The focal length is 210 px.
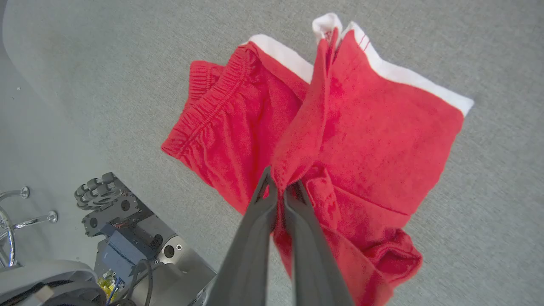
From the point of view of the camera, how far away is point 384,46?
0.156 m

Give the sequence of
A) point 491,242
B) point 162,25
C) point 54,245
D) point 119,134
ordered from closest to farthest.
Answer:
1. point 491,242
2. point 162,25
3. point 119,134
4. point 54,245

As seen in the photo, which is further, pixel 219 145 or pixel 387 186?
pixel 219 145

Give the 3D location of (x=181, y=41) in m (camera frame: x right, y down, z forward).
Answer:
(-0.084, -0.103, 0.193)

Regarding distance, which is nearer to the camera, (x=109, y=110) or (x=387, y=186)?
(x=387, y=186)

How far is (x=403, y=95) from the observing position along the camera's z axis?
145 mm

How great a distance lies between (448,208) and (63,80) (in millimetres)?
407

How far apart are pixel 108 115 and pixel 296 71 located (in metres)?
0.207

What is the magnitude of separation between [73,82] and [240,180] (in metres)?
0.242

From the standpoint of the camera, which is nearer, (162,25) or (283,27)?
(283,27)

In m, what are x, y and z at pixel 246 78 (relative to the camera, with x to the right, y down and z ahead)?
(-0.021, -0.059, 0.170)

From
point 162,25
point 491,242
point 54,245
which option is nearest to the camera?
point 491,242

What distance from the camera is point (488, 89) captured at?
0.465ft

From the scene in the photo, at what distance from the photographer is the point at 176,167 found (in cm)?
19.9

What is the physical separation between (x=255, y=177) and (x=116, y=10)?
0.232 metres

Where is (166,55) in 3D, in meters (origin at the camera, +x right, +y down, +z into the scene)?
(-0.100, -0.092, 0.197)

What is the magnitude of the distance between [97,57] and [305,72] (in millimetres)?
229

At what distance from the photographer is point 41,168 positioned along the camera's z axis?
81.2cm

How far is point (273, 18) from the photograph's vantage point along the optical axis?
0.174 meters

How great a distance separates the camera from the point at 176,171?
0.656 ft

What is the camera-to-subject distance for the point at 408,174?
0.141 metres

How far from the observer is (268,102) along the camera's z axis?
0.169m

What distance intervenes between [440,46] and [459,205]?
116 mm
